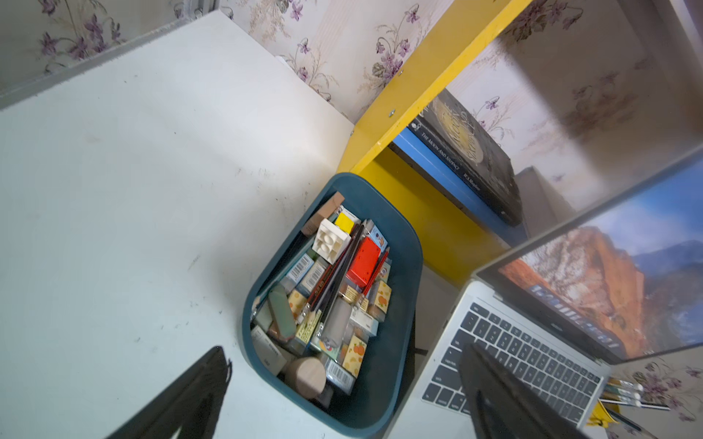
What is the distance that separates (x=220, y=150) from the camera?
1.004 feet

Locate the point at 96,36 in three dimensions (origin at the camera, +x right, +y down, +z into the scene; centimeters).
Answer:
(-31.7, -21.5, 31.2)

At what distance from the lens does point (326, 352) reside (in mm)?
252

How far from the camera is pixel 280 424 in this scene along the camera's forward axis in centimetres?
22.1

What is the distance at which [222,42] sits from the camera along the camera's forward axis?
0.392 meters

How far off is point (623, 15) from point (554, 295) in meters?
0.413

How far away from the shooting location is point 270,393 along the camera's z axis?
0.226m

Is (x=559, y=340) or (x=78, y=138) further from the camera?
(x=559, y=340)

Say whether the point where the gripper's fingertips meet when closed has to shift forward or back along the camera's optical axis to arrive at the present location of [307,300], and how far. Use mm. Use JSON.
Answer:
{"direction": "forward", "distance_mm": 163}

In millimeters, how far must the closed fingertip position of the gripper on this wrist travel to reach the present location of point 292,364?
158

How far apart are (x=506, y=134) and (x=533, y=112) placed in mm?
54

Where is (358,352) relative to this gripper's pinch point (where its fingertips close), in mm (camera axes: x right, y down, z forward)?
(13, 89, 177)

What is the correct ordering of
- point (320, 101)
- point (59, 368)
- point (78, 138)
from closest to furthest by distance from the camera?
point (59, 368) → point (78, 138) → point (320, 101)

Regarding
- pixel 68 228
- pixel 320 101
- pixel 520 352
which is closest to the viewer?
pixel 68 228

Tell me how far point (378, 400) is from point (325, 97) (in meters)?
0.493

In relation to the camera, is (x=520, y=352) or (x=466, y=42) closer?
(x=466, y=42)

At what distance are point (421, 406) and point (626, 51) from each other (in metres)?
0.565

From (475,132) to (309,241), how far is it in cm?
30.7

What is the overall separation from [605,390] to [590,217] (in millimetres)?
331

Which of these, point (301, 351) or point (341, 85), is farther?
point (341, 85)

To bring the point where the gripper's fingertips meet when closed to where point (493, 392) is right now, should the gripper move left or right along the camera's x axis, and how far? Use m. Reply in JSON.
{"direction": "right", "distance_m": 0.045}

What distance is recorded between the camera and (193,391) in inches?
2.90

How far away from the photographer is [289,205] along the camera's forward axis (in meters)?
0.329

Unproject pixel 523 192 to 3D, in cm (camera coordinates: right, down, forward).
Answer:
(30.5, -4.0, 42.7)

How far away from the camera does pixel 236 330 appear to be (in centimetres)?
23.2

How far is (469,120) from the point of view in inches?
15.64

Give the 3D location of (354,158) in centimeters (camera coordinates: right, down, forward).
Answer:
(1.0, -7.9, 35.5)
